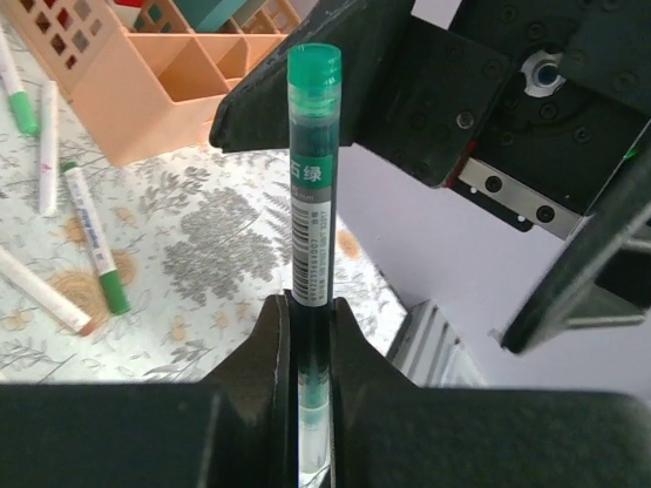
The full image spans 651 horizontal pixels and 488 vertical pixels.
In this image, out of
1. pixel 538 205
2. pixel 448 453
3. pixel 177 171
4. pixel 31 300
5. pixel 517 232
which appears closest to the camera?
pixel 448 453

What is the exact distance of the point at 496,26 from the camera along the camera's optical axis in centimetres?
17.2

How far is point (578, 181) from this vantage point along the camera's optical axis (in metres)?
0.17

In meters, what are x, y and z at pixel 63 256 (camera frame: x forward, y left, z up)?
(0.348, 0.182, -0.009)

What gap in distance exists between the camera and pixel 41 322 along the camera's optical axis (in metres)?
0.32

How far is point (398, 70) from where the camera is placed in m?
0.18

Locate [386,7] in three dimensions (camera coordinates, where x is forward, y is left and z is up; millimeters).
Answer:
(154, -19, 73)

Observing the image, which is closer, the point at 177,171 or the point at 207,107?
the point at 207,107

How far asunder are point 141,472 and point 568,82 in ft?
0.57

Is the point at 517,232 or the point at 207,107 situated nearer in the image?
the point at 207,107

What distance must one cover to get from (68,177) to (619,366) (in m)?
0.70

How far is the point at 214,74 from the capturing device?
1.447 ft

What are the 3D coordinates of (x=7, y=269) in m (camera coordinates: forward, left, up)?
(0.308, 0.197, -0.016)

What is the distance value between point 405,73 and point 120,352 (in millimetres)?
274

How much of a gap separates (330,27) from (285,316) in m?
0.08

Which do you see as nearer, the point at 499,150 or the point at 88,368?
the point at 499,150

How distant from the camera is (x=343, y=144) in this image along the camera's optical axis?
0.18 metres

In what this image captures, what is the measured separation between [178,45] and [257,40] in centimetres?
12.2

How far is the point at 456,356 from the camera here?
2.369 feet

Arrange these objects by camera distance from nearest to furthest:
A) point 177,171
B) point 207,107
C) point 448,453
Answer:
point 448,453
point 207,107
point 177,171

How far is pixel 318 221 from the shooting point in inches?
3.98

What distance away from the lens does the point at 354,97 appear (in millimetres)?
171
